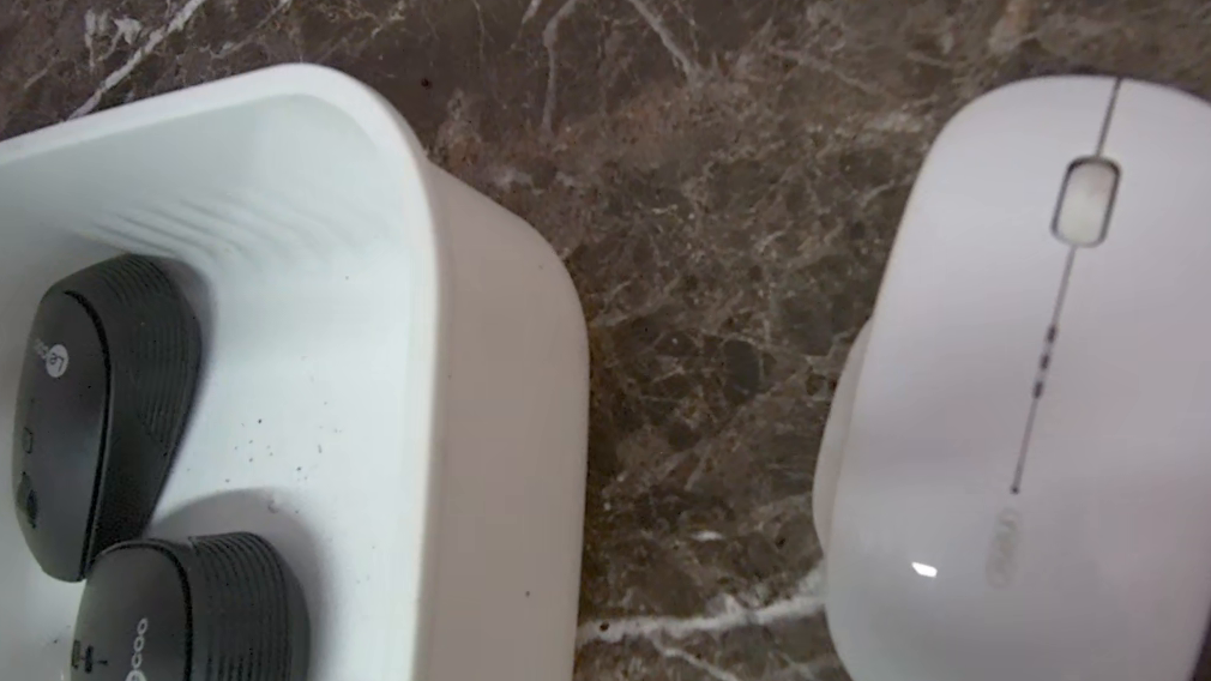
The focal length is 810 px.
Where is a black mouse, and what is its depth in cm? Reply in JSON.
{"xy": [112, 363], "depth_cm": 24.0}
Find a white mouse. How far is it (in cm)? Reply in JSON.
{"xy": [1047, 393], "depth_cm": 12.1}
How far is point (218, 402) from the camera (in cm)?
25.6
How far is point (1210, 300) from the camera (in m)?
0.120
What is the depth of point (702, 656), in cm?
17.4
